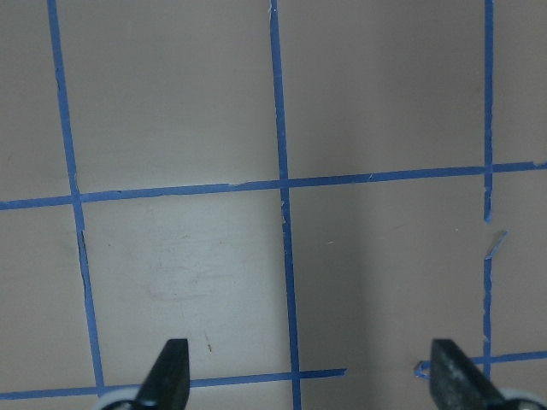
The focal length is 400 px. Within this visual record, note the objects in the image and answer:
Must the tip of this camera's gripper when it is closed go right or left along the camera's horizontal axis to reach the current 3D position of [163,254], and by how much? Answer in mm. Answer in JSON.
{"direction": "left", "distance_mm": 146}

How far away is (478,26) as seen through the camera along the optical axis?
445 millimetres

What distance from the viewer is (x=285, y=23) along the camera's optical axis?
44.0cm

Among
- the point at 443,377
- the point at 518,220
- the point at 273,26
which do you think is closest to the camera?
the point at 443,377

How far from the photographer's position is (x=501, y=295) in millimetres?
488

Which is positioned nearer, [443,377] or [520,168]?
[443,377]

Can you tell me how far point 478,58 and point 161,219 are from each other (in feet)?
1.340

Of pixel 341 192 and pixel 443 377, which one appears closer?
pixel 443 377

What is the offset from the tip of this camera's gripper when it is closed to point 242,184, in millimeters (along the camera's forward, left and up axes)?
(302, 52, 83)

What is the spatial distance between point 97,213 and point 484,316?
48.5cm

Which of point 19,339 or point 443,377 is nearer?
point 443,377

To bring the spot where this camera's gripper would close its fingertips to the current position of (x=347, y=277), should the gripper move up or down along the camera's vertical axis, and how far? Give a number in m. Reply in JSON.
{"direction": "down", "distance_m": 0.028}

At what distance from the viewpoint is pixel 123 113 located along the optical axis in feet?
1.470

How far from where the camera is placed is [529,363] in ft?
1.645

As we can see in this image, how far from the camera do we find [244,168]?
1.508ft

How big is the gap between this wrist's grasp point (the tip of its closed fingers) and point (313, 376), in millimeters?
372

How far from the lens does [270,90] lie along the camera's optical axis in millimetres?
449

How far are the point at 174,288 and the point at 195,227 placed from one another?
0.079 m

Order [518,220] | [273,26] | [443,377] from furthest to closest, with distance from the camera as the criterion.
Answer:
1. [518,220]
2. [273,26]
3. [443,377]

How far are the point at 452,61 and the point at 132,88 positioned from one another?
1.189 feet

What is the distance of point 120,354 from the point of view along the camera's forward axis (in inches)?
19.12

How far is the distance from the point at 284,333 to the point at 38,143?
0.363 meters

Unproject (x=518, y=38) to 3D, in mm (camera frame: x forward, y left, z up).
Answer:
(448, -275, 192)

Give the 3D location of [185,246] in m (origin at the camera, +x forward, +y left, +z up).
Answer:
(0.470, 0.107, -0.047)

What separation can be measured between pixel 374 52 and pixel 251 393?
0.435 metres

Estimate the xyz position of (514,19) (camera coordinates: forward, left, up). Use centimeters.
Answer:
(44.5, -26.9, 21.2)

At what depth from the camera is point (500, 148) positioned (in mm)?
464
